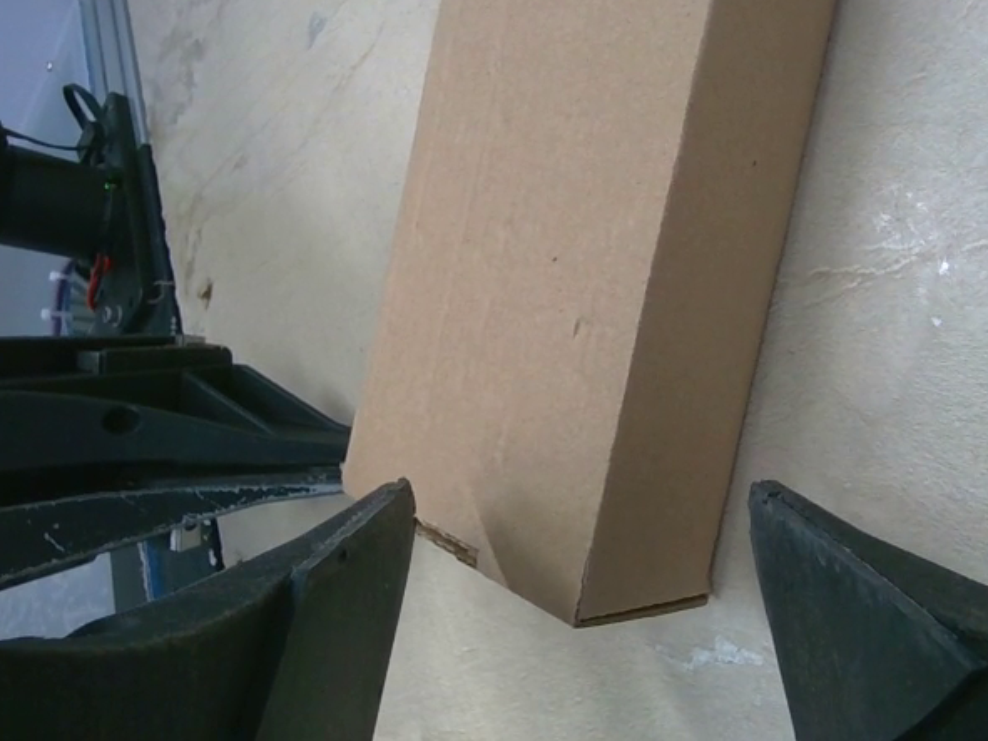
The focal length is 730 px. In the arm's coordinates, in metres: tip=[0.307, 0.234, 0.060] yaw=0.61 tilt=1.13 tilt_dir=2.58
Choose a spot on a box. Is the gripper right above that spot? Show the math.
Box: at (629, 51)
Going straight down, the gripper lands at: (579, 526)
Offset right in the image ≈ 0.021 m
Offset up in the image ≈ 0.096 m
Image right, in the arm's axes = (cos(yaw), sin(yaw)) = (cos(0.61), sin(0.61)) = (0.820, 0.573)
Image up, in the arm's axes = (-sin(yaw), cos(yaw)) = (-0.573, 0.820)
Move = offset right × image right + offset up × image up = 0.021 × (0.820, 0.573) + 0.096 × (-0.573, 0.820) = (-0.038, 0.091) m
Goal = tip + move = (0.307, 0.234) + (-0.038, 0.091) = (0.269, 0.325) m
Distance to move = √((-0.038)² + 0.091²) = 0.099 m
Lined up (within 0.02 m)? 0.099 ≥ 0.02, so no
